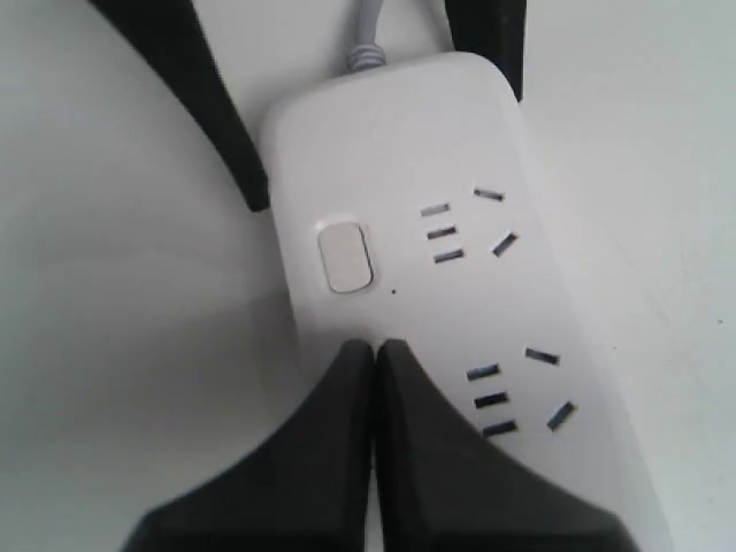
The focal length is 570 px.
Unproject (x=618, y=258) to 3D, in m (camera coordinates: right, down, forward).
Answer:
(0.074, 0.002, 0.168)

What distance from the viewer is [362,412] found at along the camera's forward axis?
0.09 metres

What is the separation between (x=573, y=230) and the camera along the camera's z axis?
0.561 feet

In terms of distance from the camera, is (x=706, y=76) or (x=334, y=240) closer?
(x=334, y=240)

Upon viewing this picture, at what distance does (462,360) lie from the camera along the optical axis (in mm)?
130

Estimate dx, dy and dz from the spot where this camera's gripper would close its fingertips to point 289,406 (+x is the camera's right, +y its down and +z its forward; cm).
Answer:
(-2.3, 1.0, 4.1)

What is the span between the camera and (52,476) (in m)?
0.16

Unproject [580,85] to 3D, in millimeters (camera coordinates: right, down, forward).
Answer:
(68, -53, 182)

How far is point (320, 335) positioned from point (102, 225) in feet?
0.29

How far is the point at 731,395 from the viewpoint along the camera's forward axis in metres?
0.16

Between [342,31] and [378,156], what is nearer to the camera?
[378,156]

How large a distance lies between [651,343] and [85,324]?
0.542ft

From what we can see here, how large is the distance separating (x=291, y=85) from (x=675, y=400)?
149mm

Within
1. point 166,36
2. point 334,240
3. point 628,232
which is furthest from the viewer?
point 628,232

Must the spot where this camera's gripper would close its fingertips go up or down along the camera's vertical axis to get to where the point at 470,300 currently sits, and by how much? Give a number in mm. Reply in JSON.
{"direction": "up", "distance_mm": 22}

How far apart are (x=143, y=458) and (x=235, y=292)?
52 mm

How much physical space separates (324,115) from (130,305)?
0.271ft

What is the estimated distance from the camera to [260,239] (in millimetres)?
175

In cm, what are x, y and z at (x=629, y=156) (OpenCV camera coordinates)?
(8.1, -3.0, 17.6)

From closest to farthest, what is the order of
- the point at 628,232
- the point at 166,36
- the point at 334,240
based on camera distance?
the point at 166,36 < the point at 334,240 < the point at 628,232

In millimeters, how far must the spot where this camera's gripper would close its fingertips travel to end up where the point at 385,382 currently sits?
26

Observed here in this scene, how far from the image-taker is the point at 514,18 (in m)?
0.15

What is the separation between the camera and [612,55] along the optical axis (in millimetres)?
184

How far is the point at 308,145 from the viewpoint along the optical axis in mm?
149

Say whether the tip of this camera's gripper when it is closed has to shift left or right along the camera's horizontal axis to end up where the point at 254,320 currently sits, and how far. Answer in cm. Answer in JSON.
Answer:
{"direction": "left", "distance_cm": 3.5}

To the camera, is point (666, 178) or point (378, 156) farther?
point (666, 178)

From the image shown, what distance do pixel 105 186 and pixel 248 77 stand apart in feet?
0.19
